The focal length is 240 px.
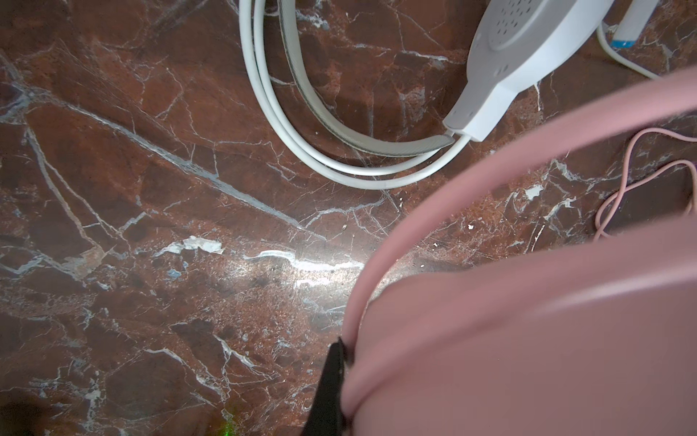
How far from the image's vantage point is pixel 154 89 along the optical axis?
179 millimetres

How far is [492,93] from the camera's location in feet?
0.536

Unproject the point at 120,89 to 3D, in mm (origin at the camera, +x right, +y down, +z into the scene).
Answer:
(-162, -86, 175)

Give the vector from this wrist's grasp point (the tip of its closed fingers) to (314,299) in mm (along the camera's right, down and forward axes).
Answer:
(-34, 29, 159)

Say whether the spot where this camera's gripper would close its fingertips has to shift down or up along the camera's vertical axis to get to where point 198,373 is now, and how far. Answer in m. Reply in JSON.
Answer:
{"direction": "down", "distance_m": 0.100}

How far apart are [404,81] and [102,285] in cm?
30.6

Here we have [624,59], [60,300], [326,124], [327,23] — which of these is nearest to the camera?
[326,124]

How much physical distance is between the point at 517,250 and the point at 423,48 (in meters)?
0.230

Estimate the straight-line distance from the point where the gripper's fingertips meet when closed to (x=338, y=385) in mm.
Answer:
23

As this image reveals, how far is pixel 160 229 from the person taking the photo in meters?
0.206

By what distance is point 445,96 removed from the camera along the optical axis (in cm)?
21.8

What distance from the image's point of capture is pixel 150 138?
18.7 centimetres

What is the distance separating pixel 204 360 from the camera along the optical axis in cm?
25.0

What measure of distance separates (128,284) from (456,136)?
0.314 metres

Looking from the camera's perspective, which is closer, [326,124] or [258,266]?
[326,124]

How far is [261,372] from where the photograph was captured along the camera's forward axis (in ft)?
0.876

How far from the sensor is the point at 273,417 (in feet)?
0.947

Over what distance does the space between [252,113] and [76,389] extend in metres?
0.297

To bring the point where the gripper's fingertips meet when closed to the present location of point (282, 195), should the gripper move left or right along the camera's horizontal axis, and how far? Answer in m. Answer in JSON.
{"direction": "left", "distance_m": 0.056}

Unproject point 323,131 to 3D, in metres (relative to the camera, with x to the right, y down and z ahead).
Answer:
(-0.020, -0.068, 0.208)

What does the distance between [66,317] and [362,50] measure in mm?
330

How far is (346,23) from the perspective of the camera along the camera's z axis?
189mm

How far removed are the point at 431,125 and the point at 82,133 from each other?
27.5cm

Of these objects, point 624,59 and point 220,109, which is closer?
point 220,109

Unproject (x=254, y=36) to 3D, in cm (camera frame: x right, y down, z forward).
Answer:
(-6.6, -11.9, 17.3)

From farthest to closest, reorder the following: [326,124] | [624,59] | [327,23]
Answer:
[624,59] > [327,23] > [326,124]

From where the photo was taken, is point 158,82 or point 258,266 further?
point 258,266
